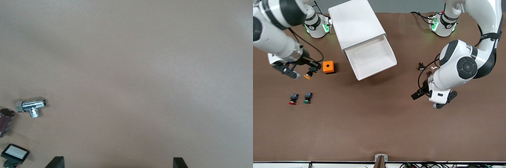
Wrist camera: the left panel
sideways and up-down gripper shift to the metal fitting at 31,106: 20.2 centimetres left; 2.3 centimetres up
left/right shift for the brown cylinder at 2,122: 26.3 centimetres left
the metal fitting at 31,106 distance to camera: 39.4 centimetres
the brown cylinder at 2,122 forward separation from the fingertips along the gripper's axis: 22.7 centimetres
